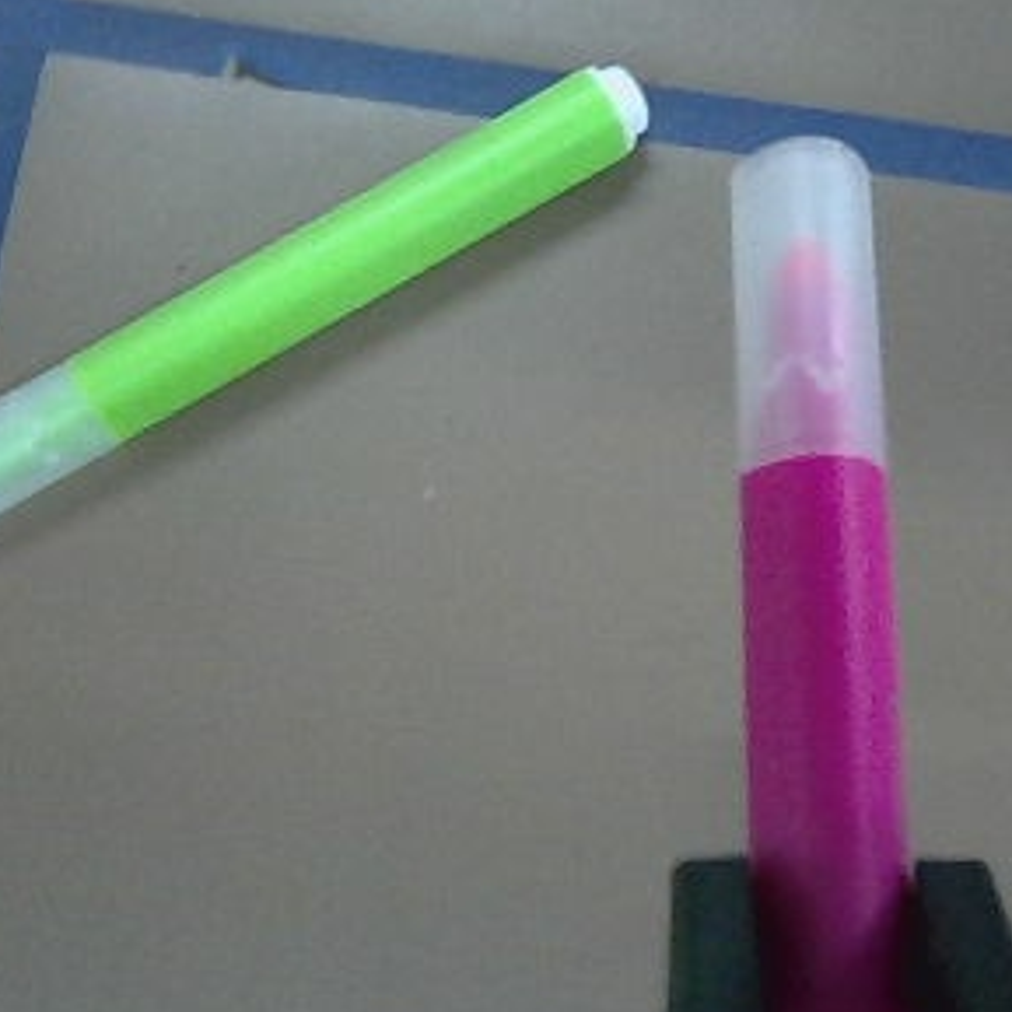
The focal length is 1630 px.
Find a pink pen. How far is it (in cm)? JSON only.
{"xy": [810, 362], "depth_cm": 16.7}
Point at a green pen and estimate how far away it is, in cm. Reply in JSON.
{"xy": [474, 187], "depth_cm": 25.7}
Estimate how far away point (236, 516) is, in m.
0.255
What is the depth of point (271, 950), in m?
0.241
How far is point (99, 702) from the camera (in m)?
0.247
